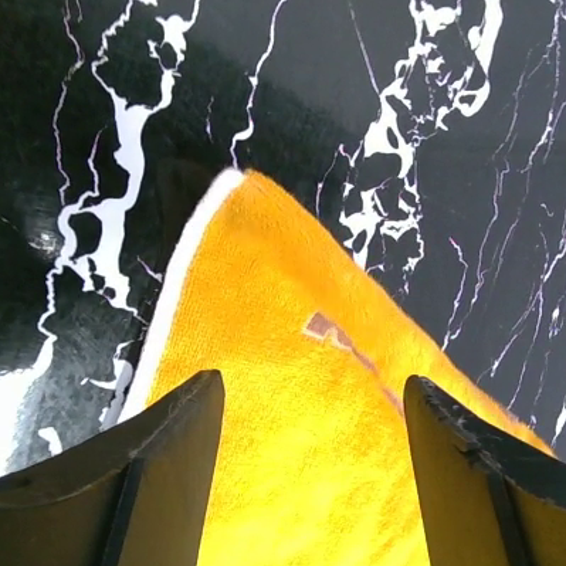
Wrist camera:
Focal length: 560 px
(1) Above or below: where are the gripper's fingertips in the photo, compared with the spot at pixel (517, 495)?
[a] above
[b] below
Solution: [a]
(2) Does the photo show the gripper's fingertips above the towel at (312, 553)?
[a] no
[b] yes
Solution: [b]
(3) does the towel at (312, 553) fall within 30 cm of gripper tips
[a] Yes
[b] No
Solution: [a]
